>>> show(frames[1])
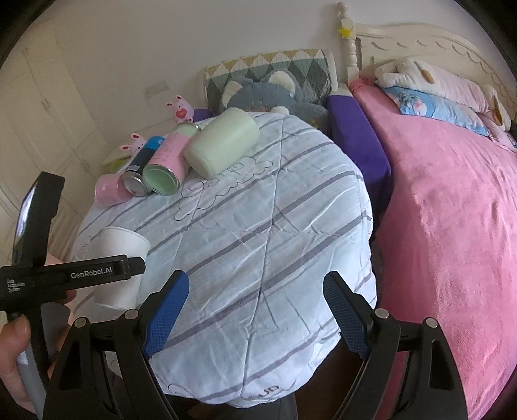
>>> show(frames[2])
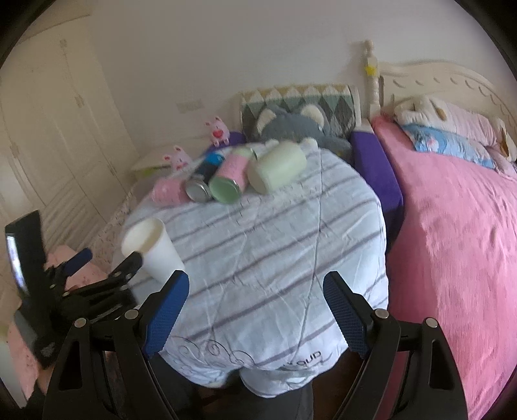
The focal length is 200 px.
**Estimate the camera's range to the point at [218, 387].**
Looks like 313 millimetres.

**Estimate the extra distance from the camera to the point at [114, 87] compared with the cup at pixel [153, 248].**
It's 1065 millimetres deeper.

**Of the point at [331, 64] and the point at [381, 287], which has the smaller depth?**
The point at [381, 287] is nearer.

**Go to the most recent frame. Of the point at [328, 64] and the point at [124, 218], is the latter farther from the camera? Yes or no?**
Yes

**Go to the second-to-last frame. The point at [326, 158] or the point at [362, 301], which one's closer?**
I'd say the point at [362, 301].

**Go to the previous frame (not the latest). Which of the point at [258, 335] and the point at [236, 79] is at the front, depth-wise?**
The nearer one is the point at [258, 335].

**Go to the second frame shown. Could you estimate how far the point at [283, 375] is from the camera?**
Estimated at 226 millimetres.

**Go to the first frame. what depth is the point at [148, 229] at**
The camera is 262 millimetres from the point at [148, 229].

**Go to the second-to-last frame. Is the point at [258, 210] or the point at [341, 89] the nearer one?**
The point at [258, 210] is nearer.

